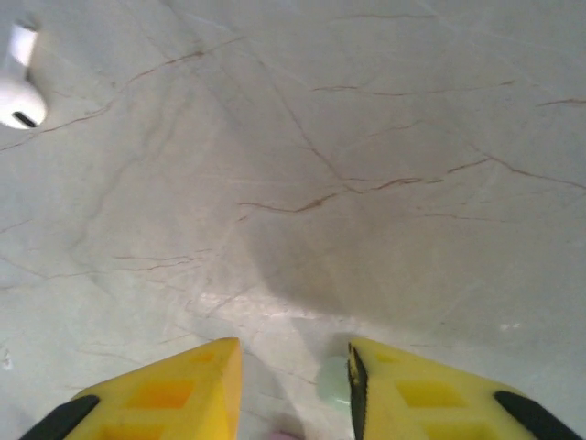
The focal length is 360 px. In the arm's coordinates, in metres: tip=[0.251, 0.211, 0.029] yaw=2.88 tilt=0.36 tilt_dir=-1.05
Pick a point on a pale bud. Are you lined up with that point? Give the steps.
Pale bud: at (331, 380)
Going straight down, the gripper lands at: (311, 321)
Error right in the picture ≈ 0.007 m
Error up in the picture ≈ -0.021 m
Picture right, in the arm's axes = (cos(yaw), sin(yaw)) = (cos(2.88), sin(2.88)) = (-0.966, 0.259)
Picture up, in the arm's axes = (-sin(yaw), cos(yaw)) = (-0.259, -0.966)
Move = error right × picture right + error up × picture up = 0.007 × (-0.966, 0.259) + (-0.021) × (-0.259, -0.966) = (-0.001, 0.022) m
Target = tip + move = (0.251, 0.211) + (-0.001, 0.022) = (0.250, 0.233) m
Distance to move = √((-0.001)² + 0.022²) = 0.022 m
Lined up (within 0.02 m)? 0.022 ≥ 0.02, so no
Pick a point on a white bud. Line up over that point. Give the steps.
White bud: at (18, 92)
Going straight down, the gripper lands at: (311, 321)
Error right in the picture ≈ -0.087 m
Error up in the picture ≈ 0.071 m
Picture right, in the arm's axes = (cos(yaw), sin(yaw)) = (cos(2.88), sin(2.88)) = (-0.966, 0.259)
Picture up, in the arm's axes = (-sin(yaw), cos(yaw)) = (-0.259, -0.966)
Move = error right × picture right + error up × picture up = -0.087 × (-0.966, 0.259) + 0.071 × (-0.259, -0.966) = (0.066, -0.091) m
Target = tip + move = (0.251, 0.211) + (0.066, -0.091) = (0.317, 0.120) m
Distance to move = √(0.066² + (-0.091)²) = 0.112 m
Already lined up (within 0.02 m)? 0.112 ≥ 0.02, so no
